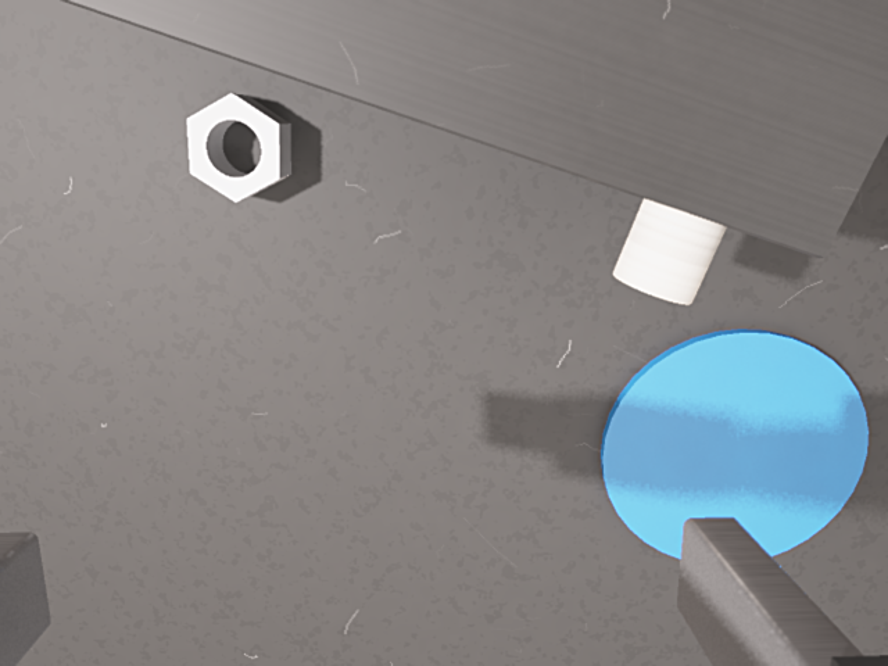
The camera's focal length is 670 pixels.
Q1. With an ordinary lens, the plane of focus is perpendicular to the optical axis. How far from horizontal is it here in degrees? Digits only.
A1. 18

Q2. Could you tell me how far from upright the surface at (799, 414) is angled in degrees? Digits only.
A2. 90

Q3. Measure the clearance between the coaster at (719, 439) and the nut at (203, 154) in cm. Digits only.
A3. 12.7

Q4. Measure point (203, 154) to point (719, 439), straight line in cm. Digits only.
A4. 18.4

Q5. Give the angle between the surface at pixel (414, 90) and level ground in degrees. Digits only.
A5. 0

